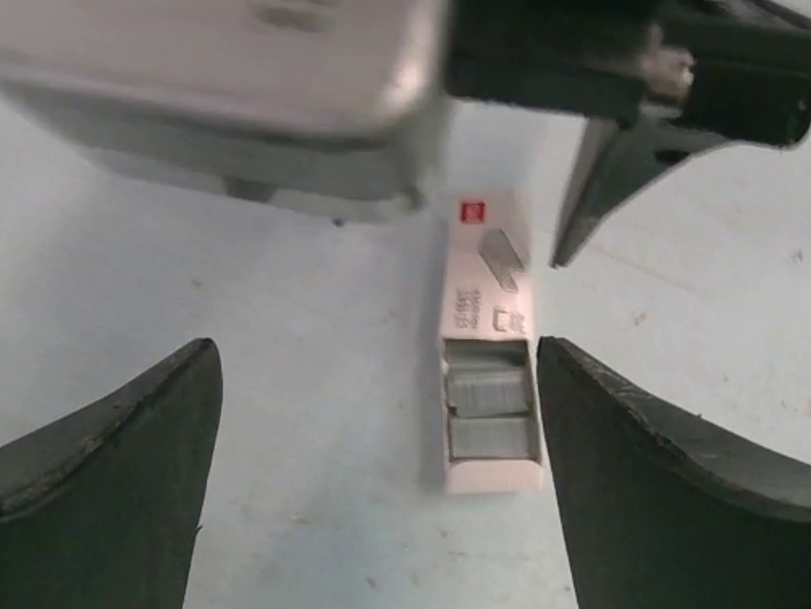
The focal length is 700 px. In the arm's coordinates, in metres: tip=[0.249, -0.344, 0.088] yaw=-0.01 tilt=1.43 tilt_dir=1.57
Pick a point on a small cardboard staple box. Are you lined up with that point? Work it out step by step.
Small cardboard staple box: pixel (495, 457)
Spot straight below the gripper: (400, 461)
Error right in the image ≈ 0.029 m
Error up in the image ≈ -0.001 m
Image right, in the arm's axes = (cos(yaw), sin(yaw)) = (cos(-0.01), sin(-0.01)) = (1.000, -0.010)
Image up, in the arm's axes = (-sin(yaw), cos(yaw)) = (0.010, 1.000)
Move = error right × image right + error up × image up = 0.029 × (1.000, -0.010) + (-0.001) × (0.010, 1.000) = (0.029, -0.001) m
Target = tip + move = (0.249, -0.344) + (0.029, -0.001) = (0.278, -0.345) m
Length of the move = √(0.029² + (-0.001)²) = 0.029 m
Lined up (within 0.02 m)? 0.029 ≥ 0.02, so no
